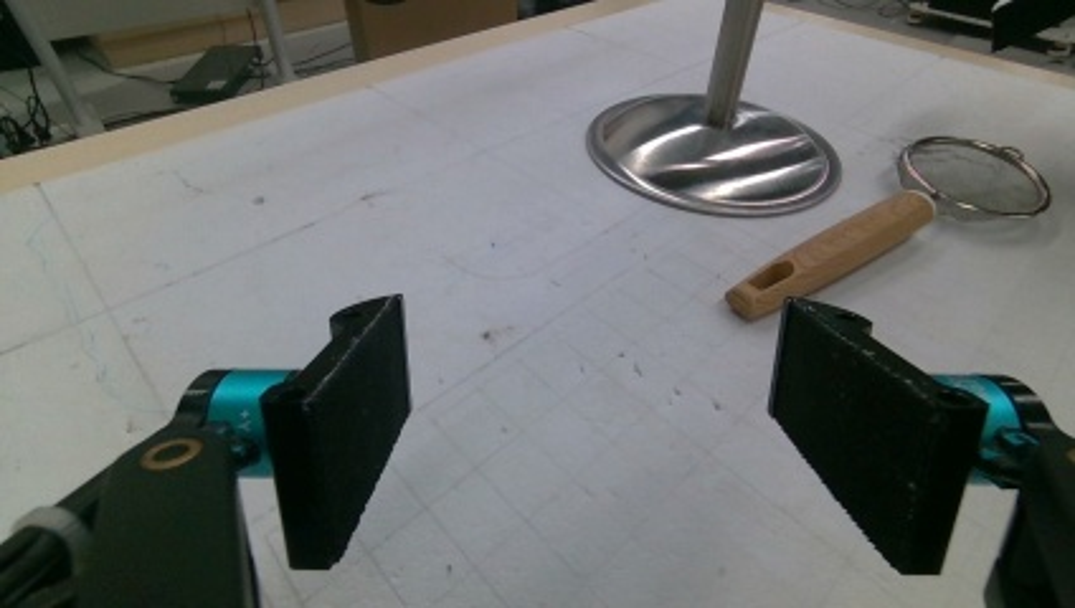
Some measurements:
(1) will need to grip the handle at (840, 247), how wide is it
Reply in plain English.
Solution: Roughly 0.021 metres.
